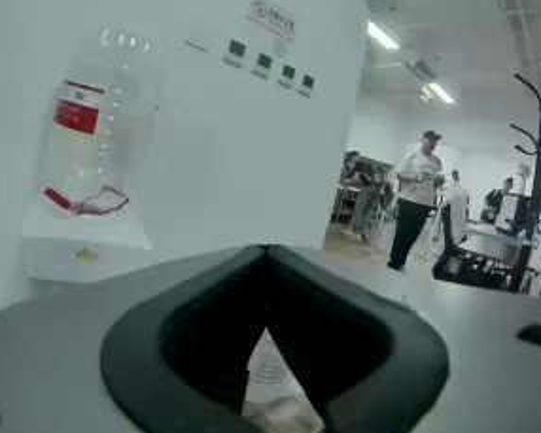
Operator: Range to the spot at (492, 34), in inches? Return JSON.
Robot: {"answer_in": 115.0}
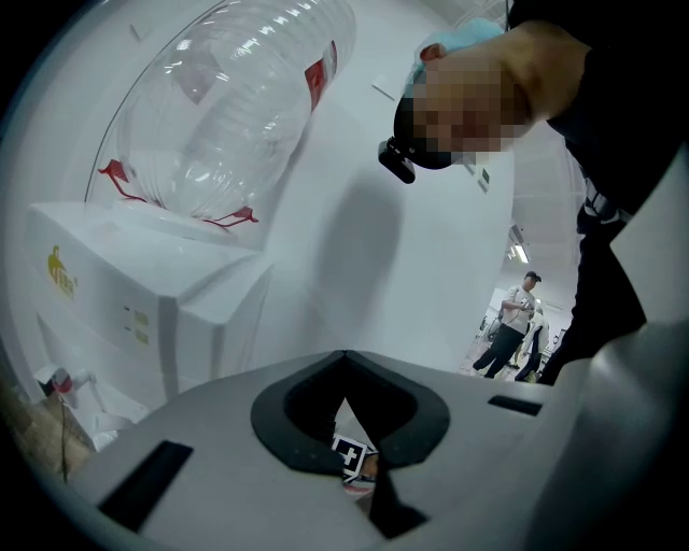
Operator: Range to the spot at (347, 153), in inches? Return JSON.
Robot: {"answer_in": 13.2}
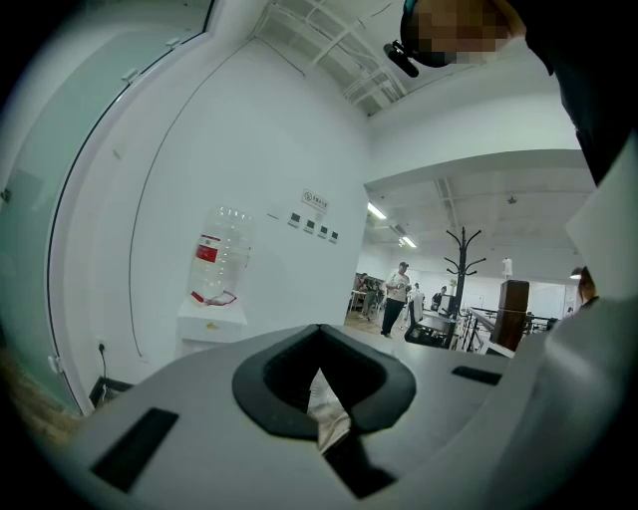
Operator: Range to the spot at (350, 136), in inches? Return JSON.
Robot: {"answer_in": 55.1}
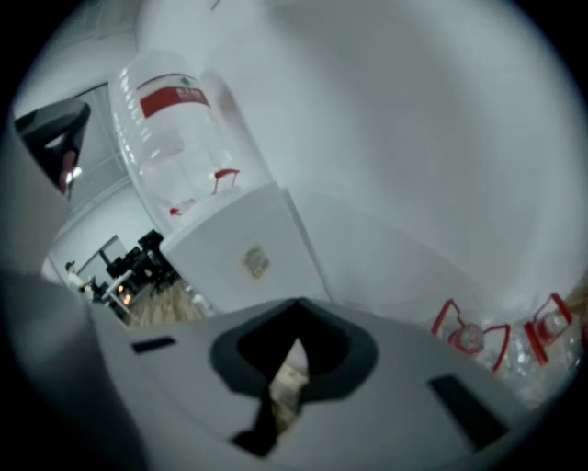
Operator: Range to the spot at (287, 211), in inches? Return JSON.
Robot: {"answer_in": 13.4}
